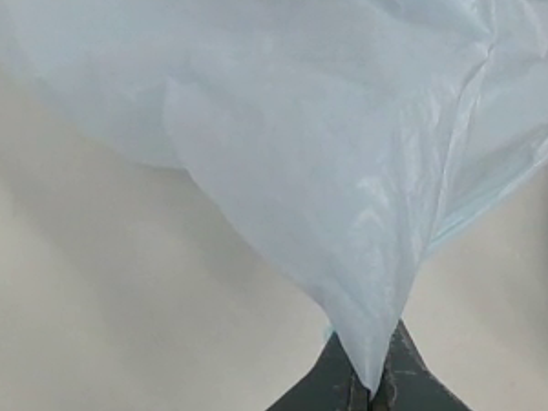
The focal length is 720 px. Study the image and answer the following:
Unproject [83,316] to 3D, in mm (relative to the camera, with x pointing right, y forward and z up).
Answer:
(-85, 334, -51)

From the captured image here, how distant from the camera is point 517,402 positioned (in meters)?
0.299

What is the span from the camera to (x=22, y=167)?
347 mm

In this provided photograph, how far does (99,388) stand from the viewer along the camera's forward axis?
32.8cm

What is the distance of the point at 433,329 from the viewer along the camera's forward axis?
309 millimetres

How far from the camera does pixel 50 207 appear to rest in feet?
1.124

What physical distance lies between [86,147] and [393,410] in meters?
0.277

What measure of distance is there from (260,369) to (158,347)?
4.7 cm

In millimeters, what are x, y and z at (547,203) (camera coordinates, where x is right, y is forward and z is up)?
(123, 309, 1)

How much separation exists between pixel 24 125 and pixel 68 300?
84mm

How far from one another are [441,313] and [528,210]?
61 mm

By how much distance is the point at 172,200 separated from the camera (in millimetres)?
335

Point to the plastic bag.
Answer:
[282, 21]

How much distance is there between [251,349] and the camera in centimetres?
32.0

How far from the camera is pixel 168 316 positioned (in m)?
0.328
